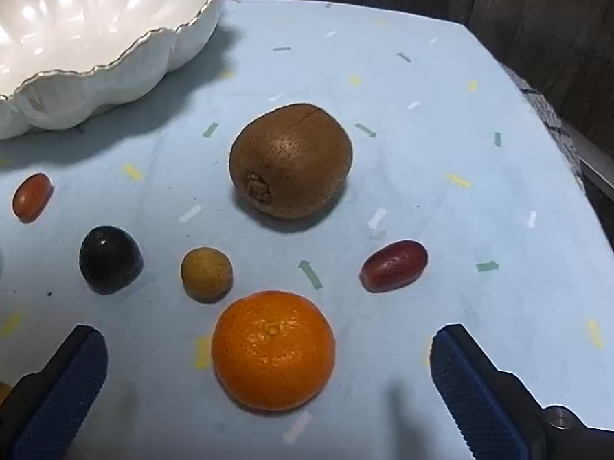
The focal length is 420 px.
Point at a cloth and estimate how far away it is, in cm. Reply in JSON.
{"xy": [399, 423], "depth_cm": 14.4}
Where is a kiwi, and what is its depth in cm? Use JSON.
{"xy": [292, 161], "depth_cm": 18.4}
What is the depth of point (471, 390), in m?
0.082
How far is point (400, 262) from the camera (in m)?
0.179
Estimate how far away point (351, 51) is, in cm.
32.8
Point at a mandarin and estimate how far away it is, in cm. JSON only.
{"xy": [272, 351], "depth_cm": 13.6}
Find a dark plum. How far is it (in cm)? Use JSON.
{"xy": [109, 259], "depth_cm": 17.5}
